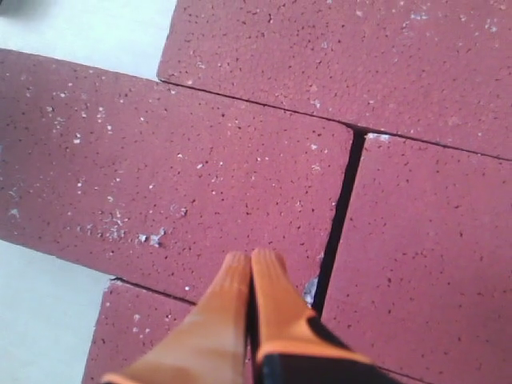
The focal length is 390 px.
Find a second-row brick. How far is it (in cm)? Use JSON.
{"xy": [184, 168], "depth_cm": 23.2}
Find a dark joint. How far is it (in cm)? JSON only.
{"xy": [339, 212], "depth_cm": 21.7}
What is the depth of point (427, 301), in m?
0.205
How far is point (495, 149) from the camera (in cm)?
20.3
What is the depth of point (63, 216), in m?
0.245
